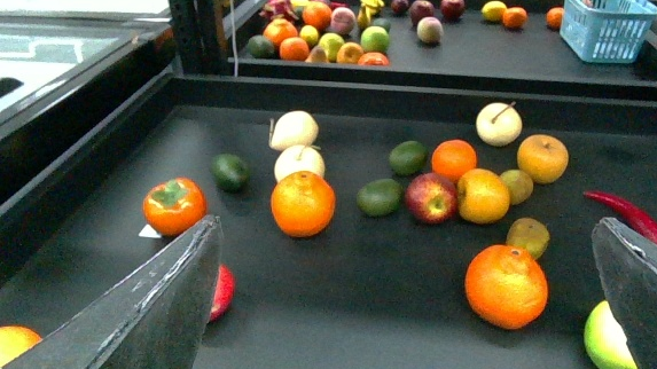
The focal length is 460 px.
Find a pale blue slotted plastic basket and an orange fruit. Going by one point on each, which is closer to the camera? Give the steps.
Pale blue slotted plastic basket: at (604, 30), depth: about 123.2 cm
Orange fruit: at (506, 284), depth: about 53.1 cm
Compare the depths: 53.1 < 123.2
Answer: orange fruit
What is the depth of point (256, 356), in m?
0.529
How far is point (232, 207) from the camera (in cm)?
75.0
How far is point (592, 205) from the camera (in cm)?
75.7
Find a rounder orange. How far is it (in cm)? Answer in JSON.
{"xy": [454, 156], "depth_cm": 77.4}
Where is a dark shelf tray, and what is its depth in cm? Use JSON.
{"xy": [350, 313], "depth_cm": 57.9}
